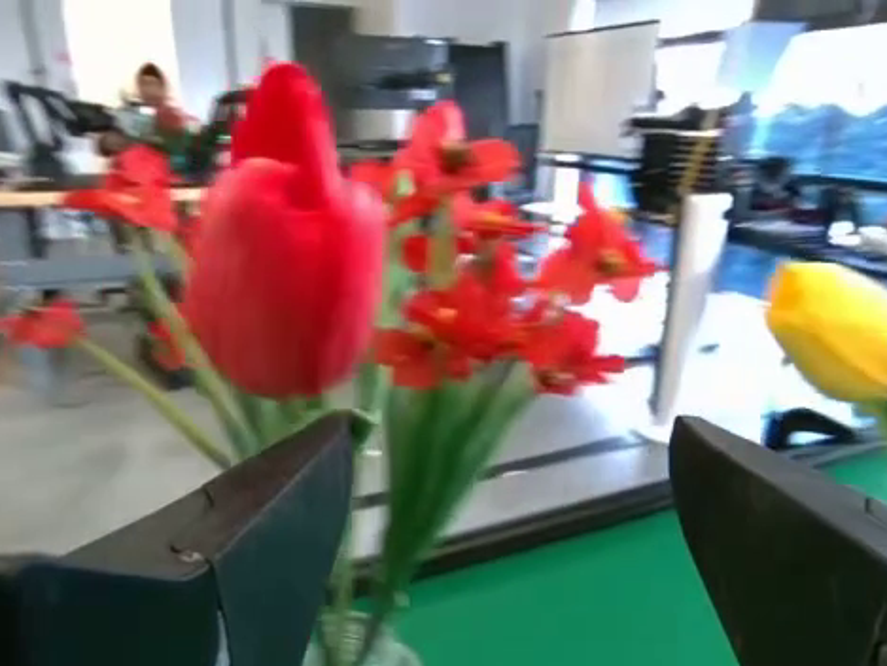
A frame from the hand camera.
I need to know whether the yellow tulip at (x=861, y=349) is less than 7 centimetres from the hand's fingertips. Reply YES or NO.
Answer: NO
